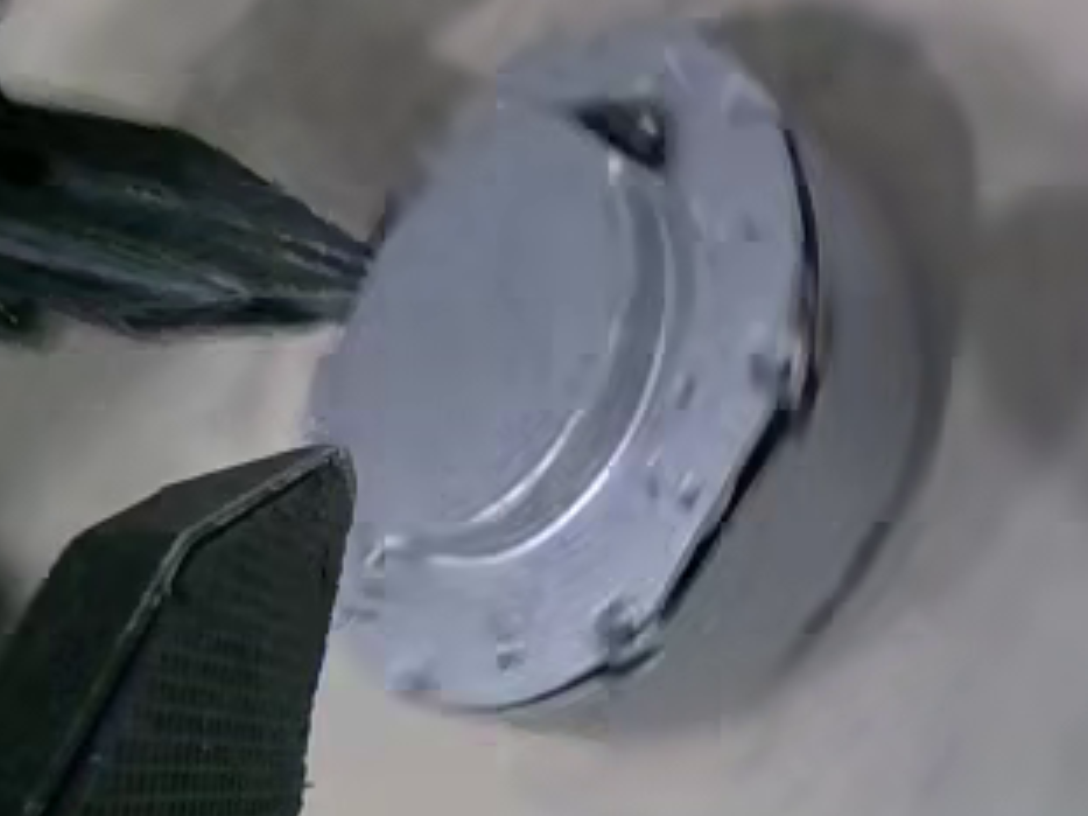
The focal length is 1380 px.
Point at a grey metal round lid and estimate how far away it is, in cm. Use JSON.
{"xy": [568, 355], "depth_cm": 15.4}
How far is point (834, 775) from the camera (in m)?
0.171
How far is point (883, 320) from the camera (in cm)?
16.2
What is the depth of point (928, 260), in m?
0.181
